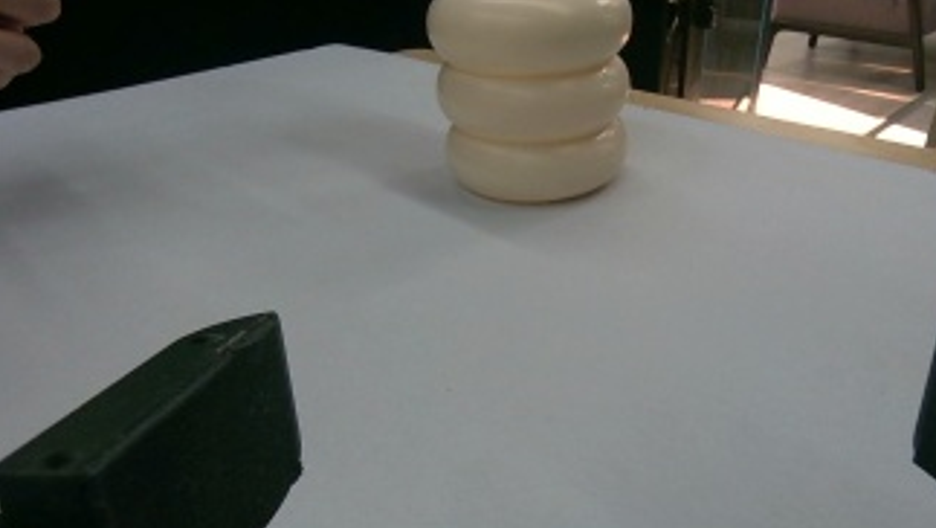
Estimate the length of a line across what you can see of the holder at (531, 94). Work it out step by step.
Real span ≈ 9.5 cm
Edges: (439, 100), (624, 100)
Span in the image = 624 - 439 = 185 px
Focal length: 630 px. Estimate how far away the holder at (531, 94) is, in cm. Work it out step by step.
Depth = focal length · real span / span in the image = 630 · 9.5 / 185 = 32.4 cm
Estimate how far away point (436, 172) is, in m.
0.378
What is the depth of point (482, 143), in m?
0.327
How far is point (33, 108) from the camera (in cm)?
51.0
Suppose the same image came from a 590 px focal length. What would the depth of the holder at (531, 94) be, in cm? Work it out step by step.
Depth = focal length · real span / span in the image = 590 · 9.5 / 185 = 30.3 cm
